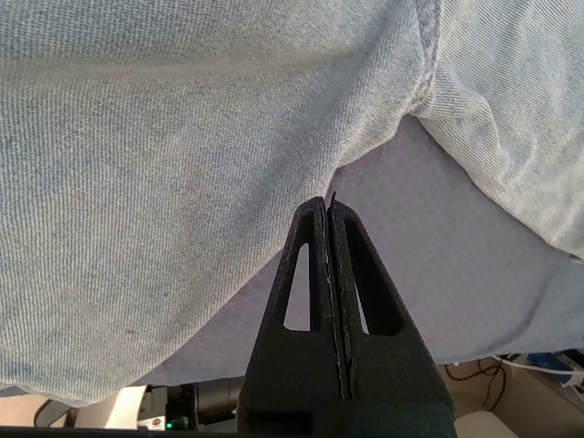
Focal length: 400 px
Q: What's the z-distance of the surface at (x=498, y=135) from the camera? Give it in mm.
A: ~219 mm
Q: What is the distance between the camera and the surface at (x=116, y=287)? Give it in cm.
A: ~16.8 cm
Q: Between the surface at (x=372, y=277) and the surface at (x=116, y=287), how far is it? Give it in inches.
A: ~4.7 in
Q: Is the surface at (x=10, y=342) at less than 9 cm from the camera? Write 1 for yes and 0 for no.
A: 0
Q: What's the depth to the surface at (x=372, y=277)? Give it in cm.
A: ~9.9 cm
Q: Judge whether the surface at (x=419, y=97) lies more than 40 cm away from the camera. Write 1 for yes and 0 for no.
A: 0
